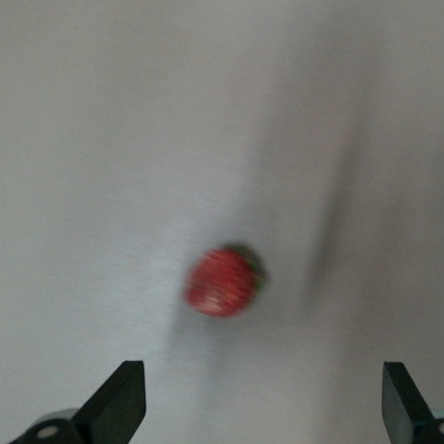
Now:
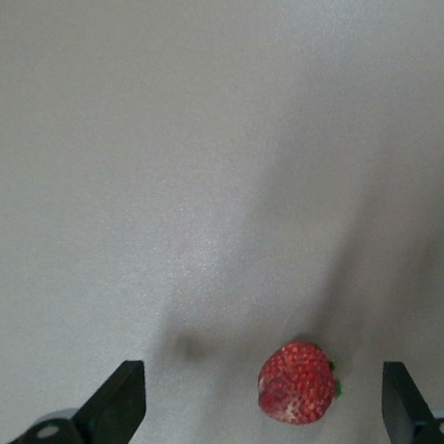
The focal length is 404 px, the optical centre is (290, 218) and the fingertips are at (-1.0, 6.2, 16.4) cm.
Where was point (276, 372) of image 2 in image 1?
[198, 274]
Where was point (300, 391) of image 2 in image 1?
[220, 286]
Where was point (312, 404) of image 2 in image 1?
[234, 295]
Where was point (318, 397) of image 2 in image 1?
[238, 290]
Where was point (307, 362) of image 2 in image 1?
[226, 264]
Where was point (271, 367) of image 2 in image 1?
[193, 270]
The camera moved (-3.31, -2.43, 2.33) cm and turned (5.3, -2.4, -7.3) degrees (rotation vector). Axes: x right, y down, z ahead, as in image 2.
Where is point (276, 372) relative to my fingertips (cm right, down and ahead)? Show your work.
Match in image 1: (198, 274)
Lens distortion: small
With the camera's turn undone = (198, 274) rotated by (-5.3, 2.4, 7.3) degrees = (206, 301)
Disparity in y = 301 − 372 = -71 px
Pixels from centre = 301 − 218 = 83 px
Depth = (focal length × move down − pixels from centre × move ahead) / disparity = (404 × (-2.43) − 83 × 2.33) / (-71) = (-981.72 − 193.39) / (-71) = -1175.11 / (-71) = 16.6 cm
Right of the camera = (x − centre x) × depth / focal length = (276 − 290) × 16.6 / 404 = -0.6 cm
Down from the camera = (y − centre y) × depth / focal length = (372 − 218) × 16.6 / 404 = 6.3 cm
Offset = (right, down, depth) − fingertips = (-0.6, 6.3, 16.6) − (-1.0, 6.2, 16.4) = (0.4, 0.1, 0.2) cm
Between the fingers? yes
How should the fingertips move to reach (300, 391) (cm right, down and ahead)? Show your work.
Match in image 1: (220, 286)
Lens distortion: small
With the camera's turn undone = (220, 286) rotated by (-5.3, 2.4, 7.3) degrees = (226, 316)
Disparity in y = 316 − 391 = -75 px
Pixels from centre = 316 − 218 = 98 px
Depth = (focal length × move down − pixels from centre × move ahead) / disparity = (404 × (-2.43) − 98 × 2.33) / (-75) = (-981.72 − 228.34) / (-75) = -1210.06 / (-75) = 16.1 cm
Right of the camera = (x − centre x) × depth / focal length = (300 − 290) × 16.1 / 404 = 0.4 cm
Down from the camera = (y − centre y) × depth / focal length = (391 − 218) × 16.1 / 404 = 6.9 cm
Offset = (right, down, depth) − fingertips = (0.4, 6.9, 16.1) − (-1.0, 6.2, 16.4) = (1.4, 0.7, -0.3) cm
Between the fingers? yes
